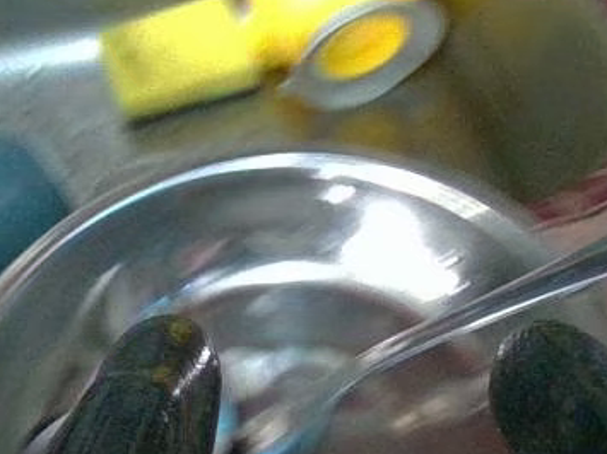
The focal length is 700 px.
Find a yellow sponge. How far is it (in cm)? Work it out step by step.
Position in the image: (182, 57)
Endpoints: (109, 78), (247, 36)
Span in the image = sqrt((247 - 109)^2 + (78 - 36)^2) = 144 px
Physical span: about 8.6 cm
Depth = focal length * physical span / span in the image = 700 * 8.6 / 144 = 41.8 cm
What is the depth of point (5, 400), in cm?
14.9
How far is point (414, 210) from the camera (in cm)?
16.6
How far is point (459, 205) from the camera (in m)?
0.162
